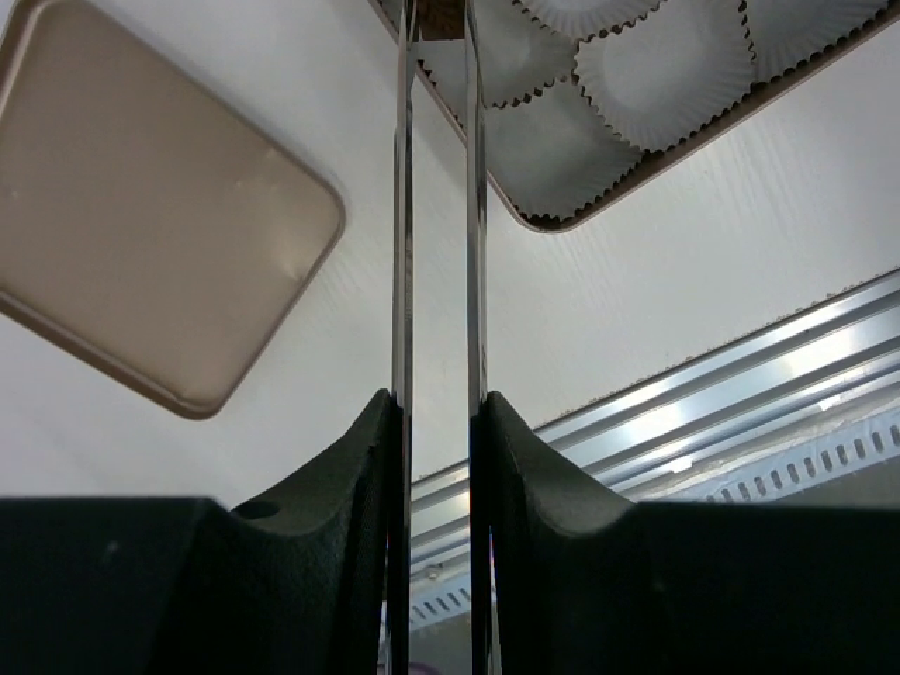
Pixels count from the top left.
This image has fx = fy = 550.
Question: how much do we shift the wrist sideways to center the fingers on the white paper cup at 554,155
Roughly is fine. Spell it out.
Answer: right six centimetres

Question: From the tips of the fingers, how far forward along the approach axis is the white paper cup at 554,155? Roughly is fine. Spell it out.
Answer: sixteen centimetres

